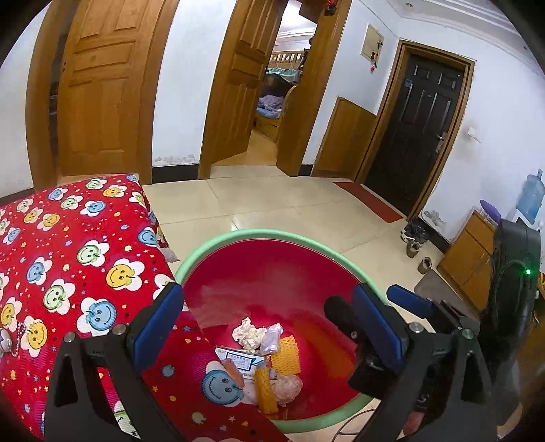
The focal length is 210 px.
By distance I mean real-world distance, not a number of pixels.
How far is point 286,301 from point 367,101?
90.74 inches

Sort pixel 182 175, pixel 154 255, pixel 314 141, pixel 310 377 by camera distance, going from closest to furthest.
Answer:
pixel 154 255, pixel 310 377, pixel 182 175, pixel 314 141

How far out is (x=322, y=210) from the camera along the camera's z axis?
5.142 feet

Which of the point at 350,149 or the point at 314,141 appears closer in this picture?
the point at 314,141

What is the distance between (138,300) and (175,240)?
895 millimetres

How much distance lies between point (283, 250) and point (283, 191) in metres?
1.41

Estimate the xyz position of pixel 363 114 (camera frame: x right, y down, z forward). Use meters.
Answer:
(1.008, -1.192, 1.865)

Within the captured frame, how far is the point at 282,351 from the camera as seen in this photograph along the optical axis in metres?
0.36

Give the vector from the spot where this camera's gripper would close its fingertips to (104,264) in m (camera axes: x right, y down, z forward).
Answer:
(-0.154, 0.002, 0.017)

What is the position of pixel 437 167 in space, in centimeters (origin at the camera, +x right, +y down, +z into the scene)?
(166.0, -57.4, 152.3)

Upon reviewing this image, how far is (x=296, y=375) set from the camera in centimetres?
31.3

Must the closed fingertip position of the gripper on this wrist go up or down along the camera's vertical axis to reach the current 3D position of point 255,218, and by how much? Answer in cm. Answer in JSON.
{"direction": "up", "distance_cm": 7.2}

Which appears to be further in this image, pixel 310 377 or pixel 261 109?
pixel 261 109

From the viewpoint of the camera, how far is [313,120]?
5.573 feet

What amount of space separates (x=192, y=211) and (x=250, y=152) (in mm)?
1371

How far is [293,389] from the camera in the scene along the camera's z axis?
27.9 centimetres

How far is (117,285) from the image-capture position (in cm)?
13.7

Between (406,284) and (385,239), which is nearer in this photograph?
(406,284)

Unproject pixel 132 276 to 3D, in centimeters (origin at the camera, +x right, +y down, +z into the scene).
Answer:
(-11.9, 4.5, 14.9)

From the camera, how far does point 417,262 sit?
1314 millimetres

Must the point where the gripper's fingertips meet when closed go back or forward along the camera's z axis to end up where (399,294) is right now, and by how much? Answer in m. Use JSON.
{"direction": "forward", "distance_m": 0.048}

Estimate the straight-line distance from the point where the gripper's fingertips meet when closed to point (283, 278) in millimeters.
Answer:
199

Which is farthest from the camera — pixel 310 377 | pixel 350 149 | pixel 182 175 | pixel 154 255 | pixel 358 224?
pixel 350 149

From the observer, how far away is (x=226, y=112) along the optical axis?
1.60m

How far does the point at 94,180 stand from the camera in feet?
0.81

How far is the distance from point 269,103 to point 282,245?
3.99m

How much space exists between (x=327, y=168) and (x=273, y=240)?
2090mm
